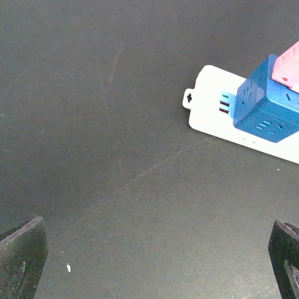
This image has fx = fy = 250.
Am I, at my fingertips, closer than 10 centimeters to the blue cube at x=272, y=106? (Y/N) N
